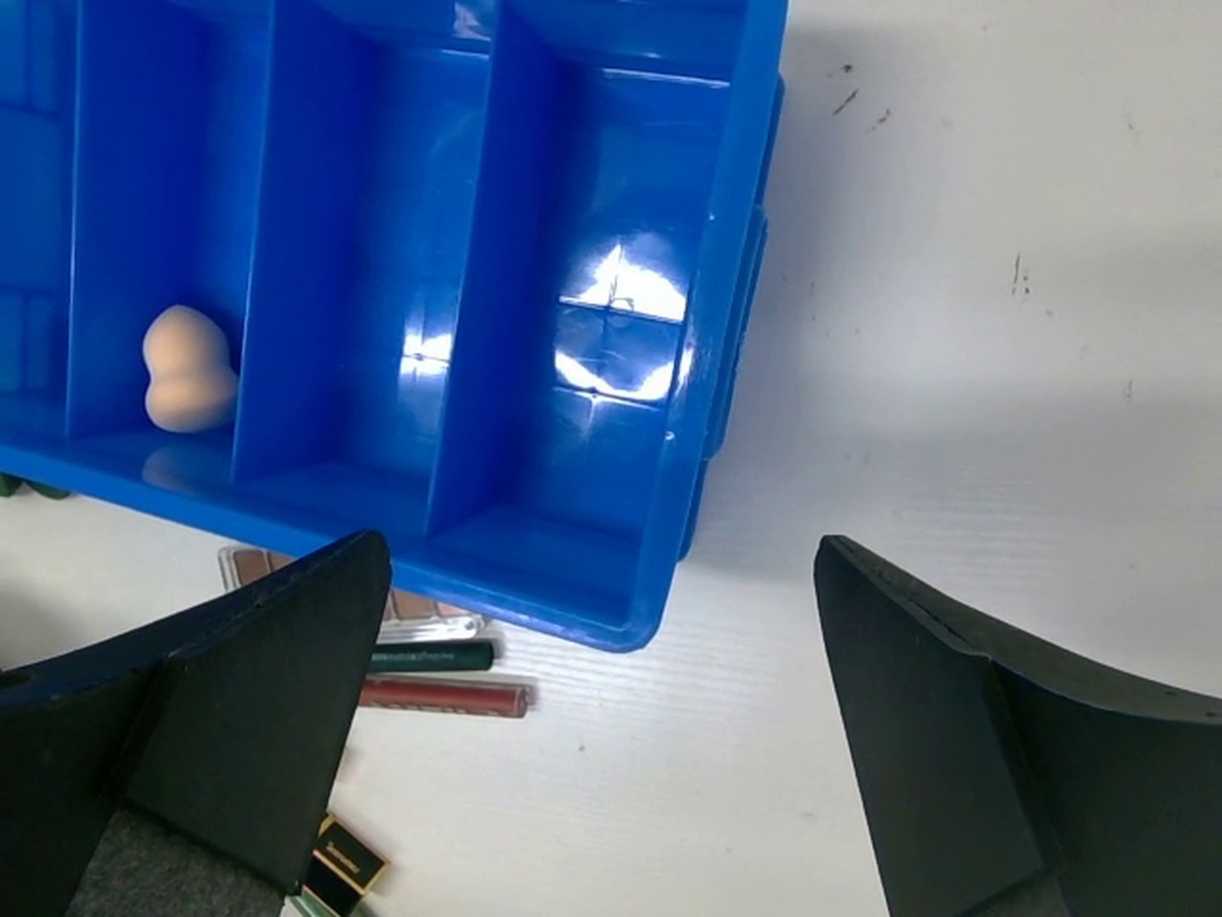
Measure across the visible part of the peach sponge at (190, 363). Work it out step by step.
Real span ≈ 5.4 cm
Edges: (188, 307), (193, 432)
Span in the image = √((193 - 188)² + (432 - 307)²) = 125 px
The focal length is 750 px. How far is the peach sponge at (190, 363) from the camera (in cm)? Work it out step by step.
Distance from the camera = focal length · real span / span in the image = 750 · 5.4 / 125 = 32.4 cm
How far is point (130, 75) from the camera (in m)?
0.289
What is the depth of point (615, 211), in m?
0.288
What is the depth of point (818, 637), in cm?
29.7
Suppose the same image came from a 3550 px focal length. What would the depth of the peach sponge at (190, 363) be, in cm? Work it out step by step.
Distance from the camera = focal length · real span / span in the image = 3550 · 5.4 / 125 = 153.4 cm
